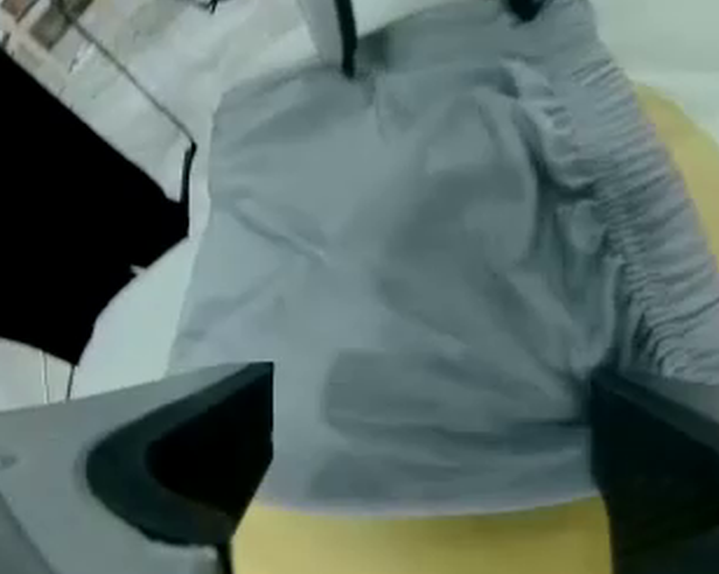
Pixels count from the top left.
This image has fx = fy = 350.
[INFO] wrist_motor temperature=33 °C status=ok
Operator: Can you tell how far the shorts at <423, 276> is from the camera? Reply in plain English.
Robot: I'd say 11.6cm.
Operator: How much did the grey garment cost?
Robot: I can't tell its price from the photo.
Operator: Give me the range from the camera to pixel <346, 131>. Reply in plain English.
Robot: 12.8cm from the camera.
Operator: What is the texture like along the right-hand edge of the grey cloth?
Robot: It is gathered into many small, tight ruffles, like an elastic waistband.
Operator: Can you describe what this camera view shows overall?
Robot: A piece of grey fabric with a gathered edge, which looks like a pair of shorts, fills the middle of the view. Dark-tipped gripper jaws reach in from the lower corners, and there is something yellow underneath the fabric. The surroundings are mostly pale, with a large black shape on the left.
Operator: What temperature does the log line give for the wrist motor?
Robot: The log line gives 33 °C for the wrist motor.
